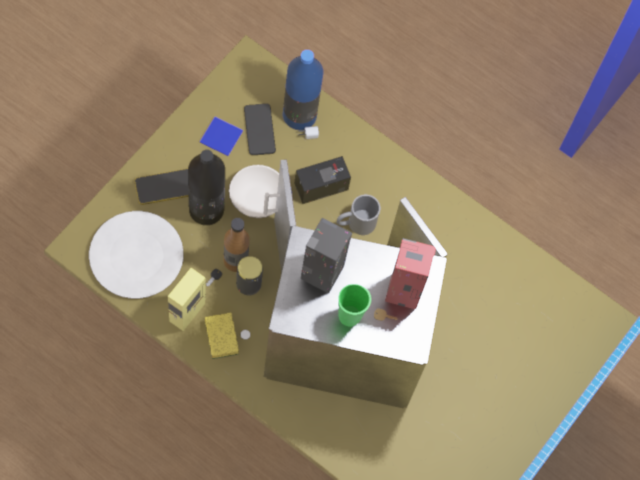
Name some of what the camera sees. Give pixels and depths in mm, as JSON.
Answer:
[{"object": "bottle", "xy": [235, 245], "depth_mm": 3611}, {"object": "phone", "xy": [162, 186], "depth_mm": 3816}]

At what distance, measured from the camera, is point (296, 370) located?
354.9cm

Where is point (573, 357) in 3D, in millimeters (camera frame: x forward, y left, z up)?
(3730, -614, -285)

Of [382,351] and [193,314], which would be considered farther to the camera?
[193,314]

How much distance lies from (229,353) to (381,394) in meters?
0.375

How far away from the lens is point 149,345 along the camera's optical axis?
4.372 metres

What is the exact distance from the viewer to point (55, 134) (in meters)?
4.601

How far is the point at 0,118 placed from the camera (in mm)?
4609

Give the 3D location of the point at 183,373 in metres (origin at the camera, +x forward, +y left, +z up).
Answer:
(4.348, 0.386, -0.377)

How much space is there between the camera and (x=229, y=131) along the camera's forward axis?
3.889m

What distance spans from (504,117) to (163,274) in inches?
57.22

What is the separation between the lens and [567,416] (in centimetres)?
350.2

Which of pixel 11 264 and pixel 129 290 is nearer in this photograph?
pixel 129 290

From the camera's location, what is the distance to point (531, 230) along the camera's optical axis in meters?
4.591

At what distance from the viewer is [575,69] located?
15.784ft

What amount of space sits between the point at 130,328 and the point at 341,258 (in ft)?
4.225

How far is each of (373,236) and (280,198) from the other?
33.1 cm

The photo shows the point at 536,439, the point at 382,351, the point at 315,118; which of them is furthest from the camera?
the point at 315,118
